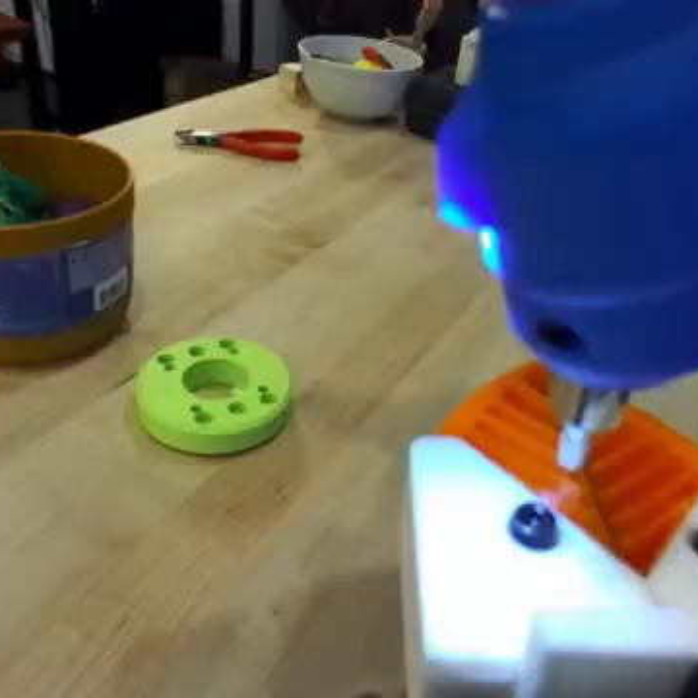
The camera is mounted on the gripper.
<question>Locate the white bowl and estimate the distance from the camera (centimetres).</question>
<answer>(353, 76), 80.2 centimeters</answer>
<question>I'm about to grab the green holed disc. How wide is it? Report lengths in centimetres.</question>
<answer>~8.7 centimeters</answer>
